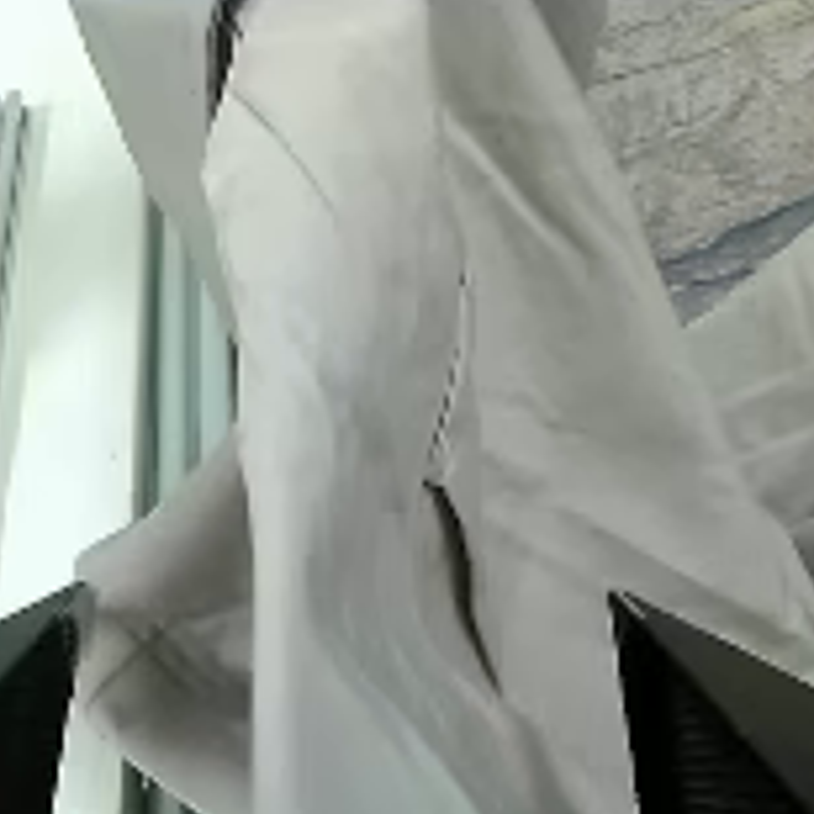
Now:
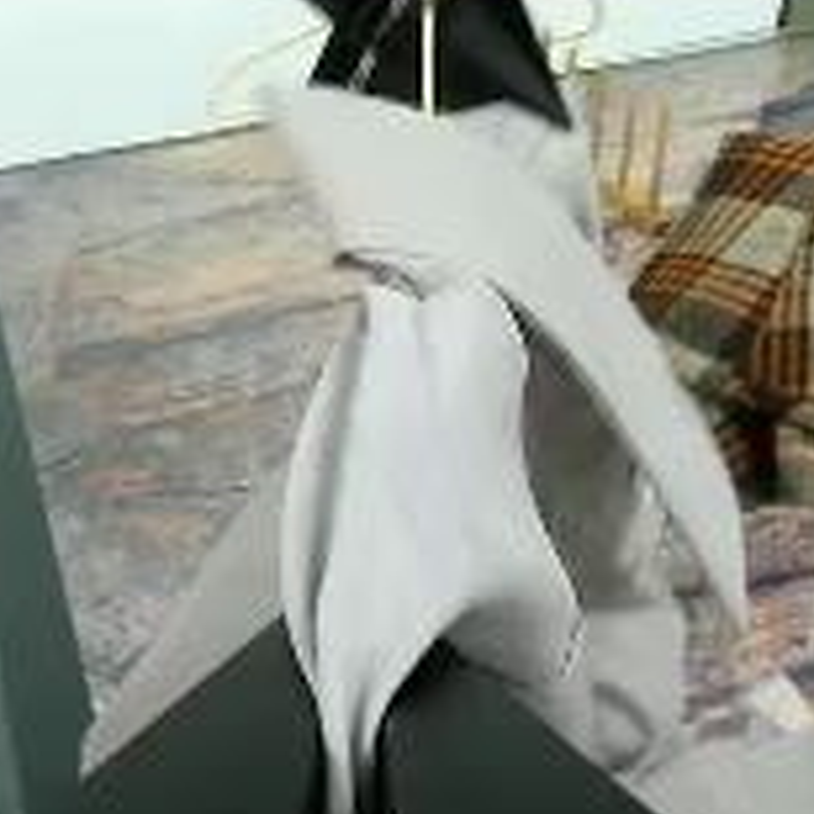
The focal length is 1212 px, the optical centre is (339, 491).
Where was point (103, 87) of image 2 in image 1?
out of view
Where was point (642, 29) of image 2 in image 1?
out of view
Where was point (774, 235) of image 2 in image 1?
out of view
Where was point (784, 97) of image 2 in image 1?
out of view
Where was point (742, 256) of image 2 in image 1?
out of view
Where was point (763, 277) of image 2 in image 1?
out of view
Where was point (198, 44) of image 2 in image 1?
out of view
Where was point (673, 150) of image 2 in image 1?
out of view
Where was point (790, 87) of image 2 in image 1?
out of view
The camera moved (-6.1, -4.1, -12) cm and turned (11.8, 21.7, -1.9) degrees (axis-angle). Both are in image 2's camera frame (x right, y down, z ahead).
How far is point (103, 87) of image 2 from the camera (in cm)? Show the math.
Same point in image 1: out of view, so can't triangulate
Depth by eye ≈ 100.4 cm
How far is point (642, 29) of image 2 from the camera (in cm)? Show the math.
Same point in image 1: out of view, so can't triangulate
Depth by eye ≈ 114.6 cm
